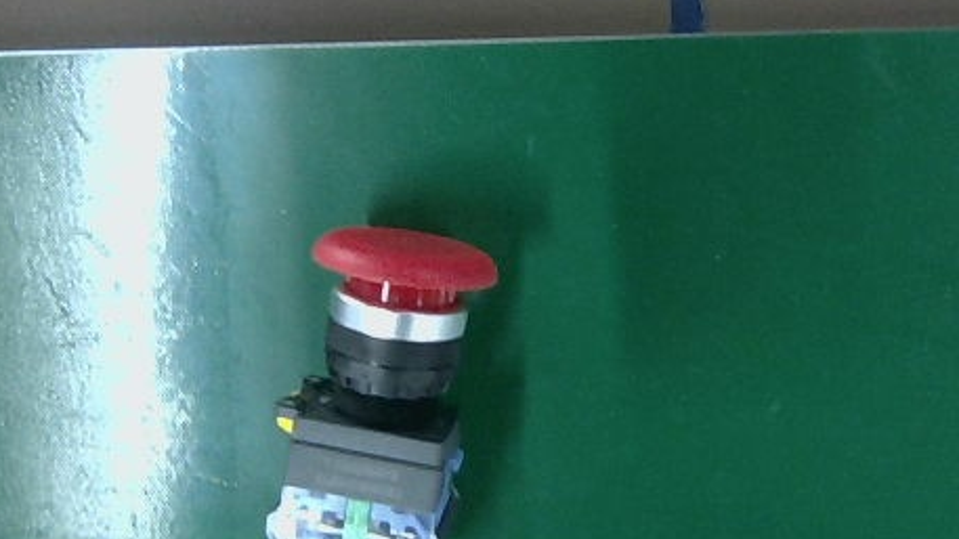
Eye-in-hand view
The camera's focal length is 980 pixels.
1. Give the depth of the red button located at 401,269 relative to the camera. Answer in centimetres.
~20.4 cm.
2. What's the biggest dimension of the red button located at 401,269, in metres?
~0.039 m.
